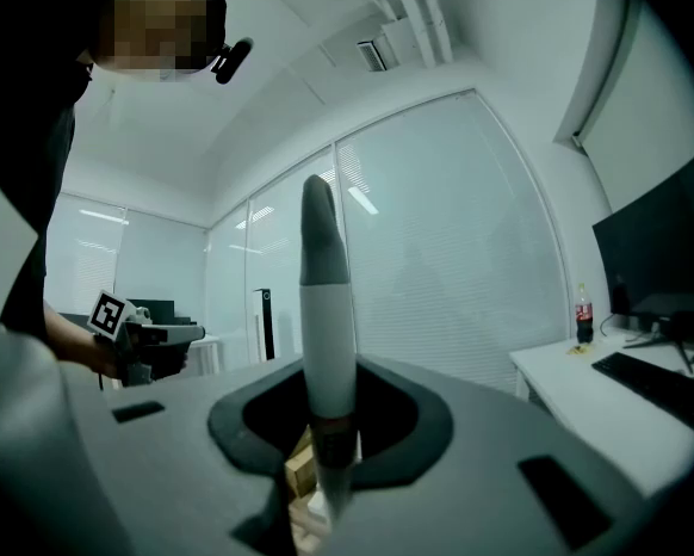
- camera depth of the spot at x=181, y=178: 1934 millimeters.
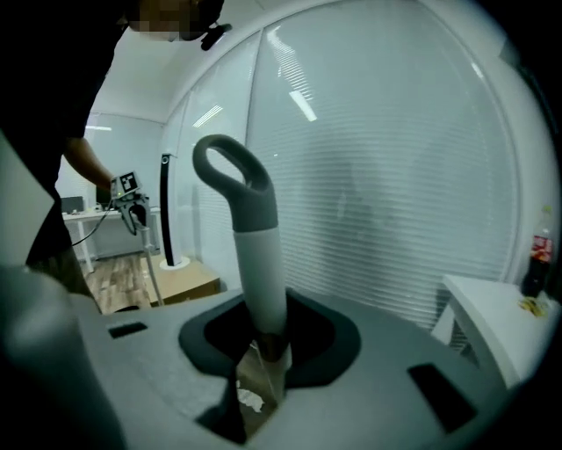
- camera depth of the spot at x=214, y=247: 874 millimeters.
